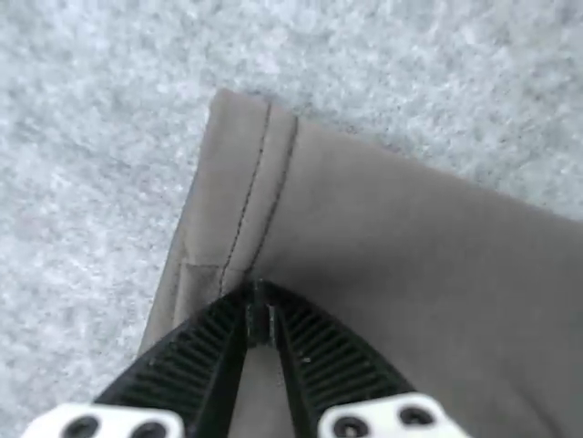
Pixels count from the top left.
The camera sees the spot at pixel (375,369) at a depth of 0.085 m.
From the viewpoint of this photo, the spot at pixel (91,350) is 0.125 m away.
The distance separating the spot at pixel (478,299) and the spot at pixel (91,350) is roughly 0.115 m.
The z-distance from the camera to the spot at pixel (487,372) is 0.127 m.
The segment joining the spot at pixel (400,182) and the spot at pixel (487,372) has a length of 0.067 m.
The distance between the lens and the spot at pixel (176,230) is 0.114 m.
